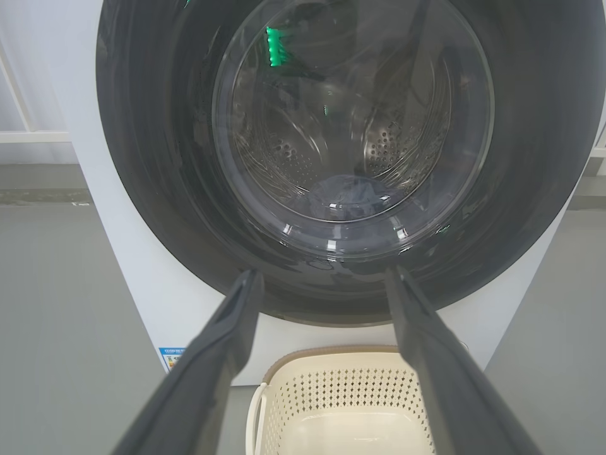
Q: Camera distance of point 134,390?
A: The depth is 581 millimetres.
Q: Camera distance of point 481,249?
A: The depth is 337 millimetres.
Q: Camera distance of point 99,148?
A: The depth is 339 millimetres.
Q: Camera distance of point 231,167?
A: The depth is 352 millimetres.
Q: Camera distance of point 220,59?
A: The depth is 287 millimetres.
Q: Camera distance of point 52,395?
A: The depth is 580 millimetres.
